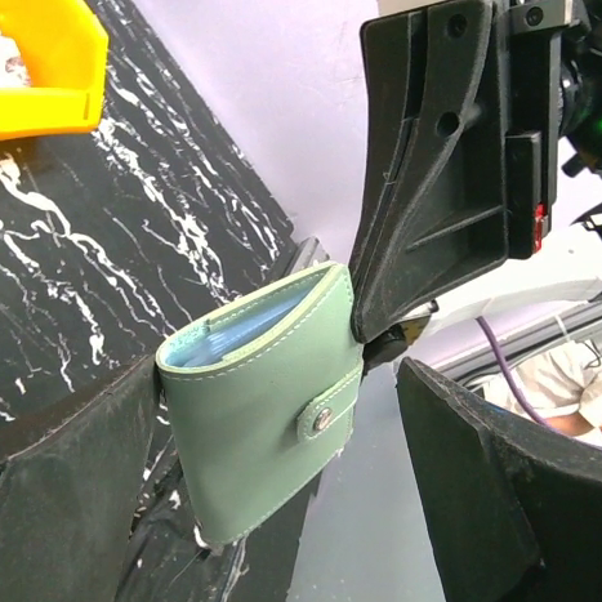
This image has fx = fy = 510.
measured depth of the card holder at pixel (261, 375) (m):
0.147
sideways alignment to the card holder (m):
left by 0.005
